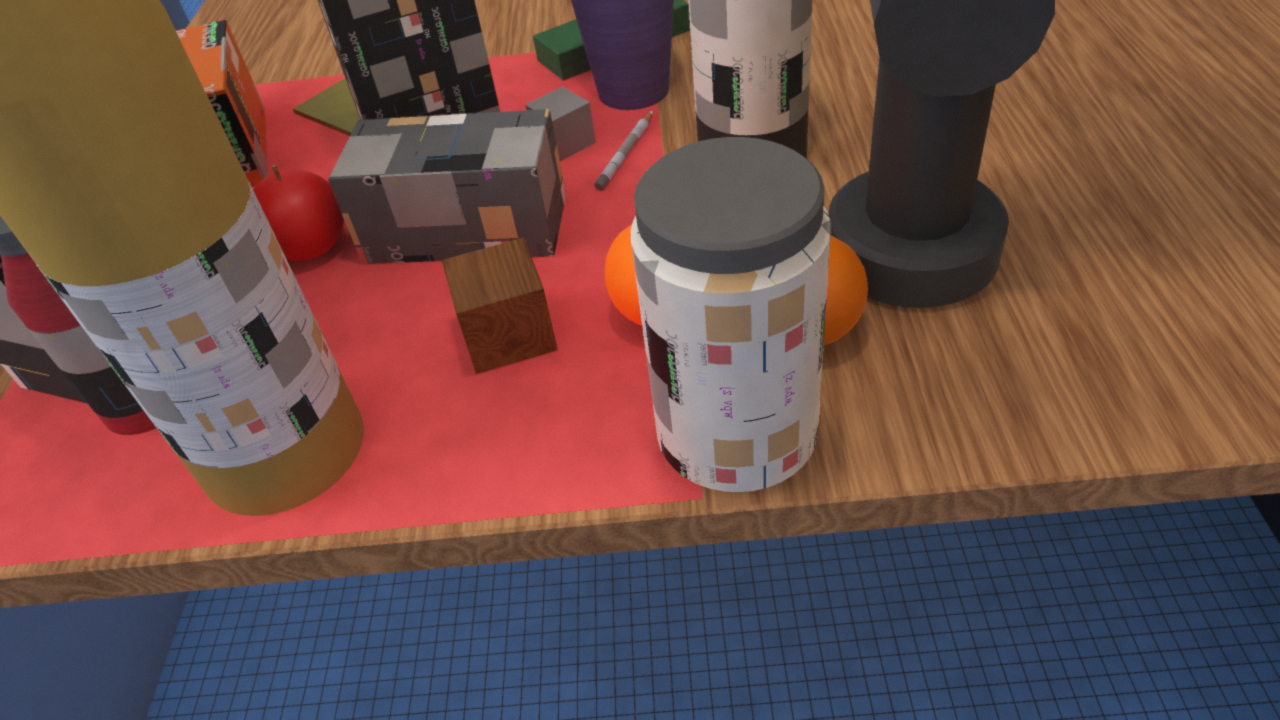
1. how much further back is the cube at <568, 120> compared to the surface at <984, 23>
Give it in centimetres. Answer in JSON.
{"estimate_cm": 24.3}
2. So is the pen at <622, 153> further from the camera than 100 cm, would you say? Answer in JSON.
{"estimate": false}
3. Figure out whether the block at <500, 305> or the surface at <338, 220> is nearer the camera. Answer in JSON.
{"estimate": "block at <500, 305>"}
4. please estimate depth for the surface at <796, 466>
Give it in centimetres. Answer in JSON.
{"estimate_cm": 44.0}
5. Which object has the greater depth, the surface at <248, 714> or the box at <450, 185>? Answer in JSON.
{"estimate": "surface at <248, 714>"}
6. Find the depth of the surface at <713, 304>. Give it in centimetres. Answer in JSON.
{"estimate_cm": 35.3}
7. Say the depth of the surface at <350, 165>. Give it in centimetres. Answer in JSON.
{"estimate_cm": 56.1}
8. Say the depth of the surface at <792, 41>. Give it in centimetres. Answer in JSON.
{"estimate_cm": 55.4}
